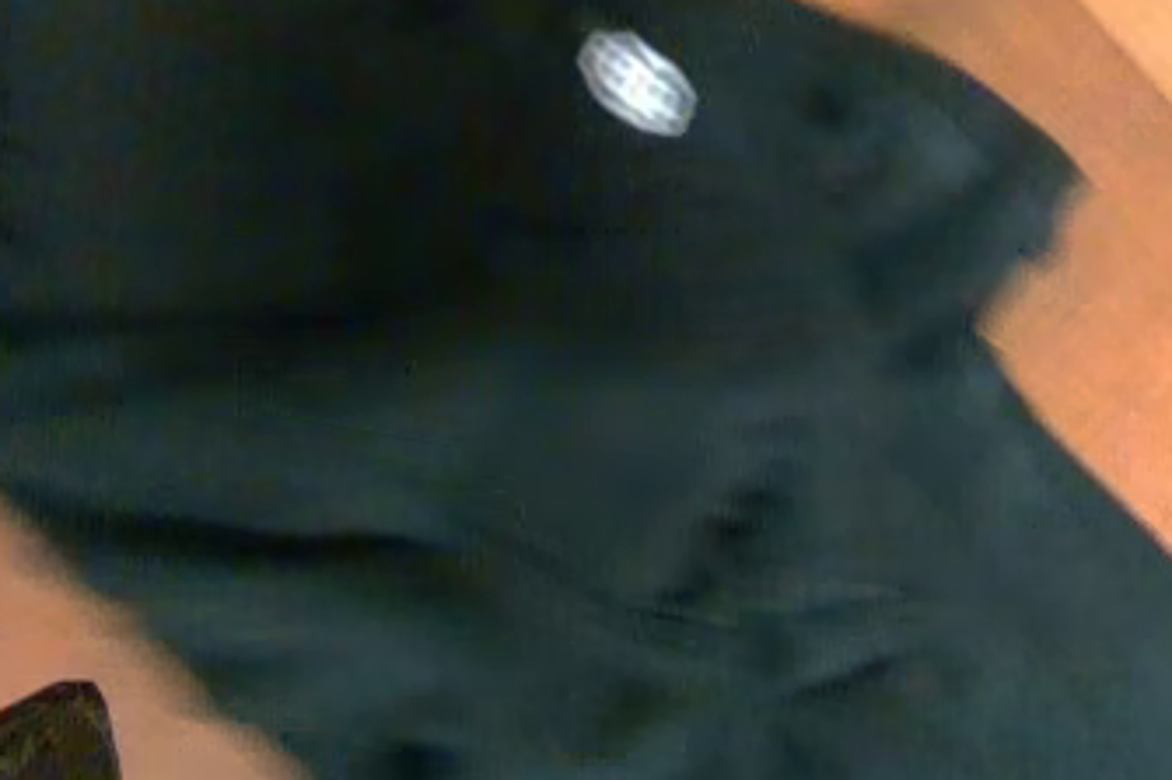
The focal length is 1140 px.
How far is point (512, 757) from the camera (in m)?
0.23
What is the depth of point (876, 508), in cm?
25.9
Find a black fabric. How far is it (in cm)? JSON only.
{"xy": [477, 390], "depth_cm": 24.7}
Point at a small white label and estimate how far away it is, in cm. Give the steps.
Position in the image: (638, 89)
Edges: (586, 45), (689, 125)
Apparent size = √((689 - 586)² + (125 - 45)²) = 130 px
Real size ≈ 3.1 cm
Depth = focal length × real size / apparent size = 1140 × 3.1 / 130 = 27.2 cm
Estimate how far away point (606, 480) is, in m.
0.25
